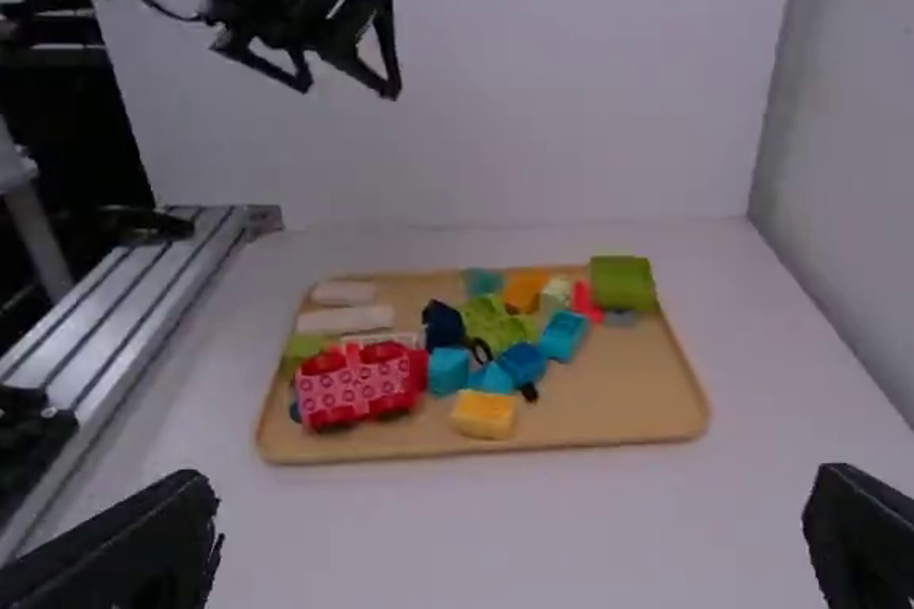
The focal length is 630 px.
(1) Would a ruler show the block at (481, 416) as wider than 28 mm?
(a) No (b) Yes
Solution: b
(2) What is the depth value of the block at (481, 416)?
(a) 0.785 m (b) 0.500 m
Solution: b
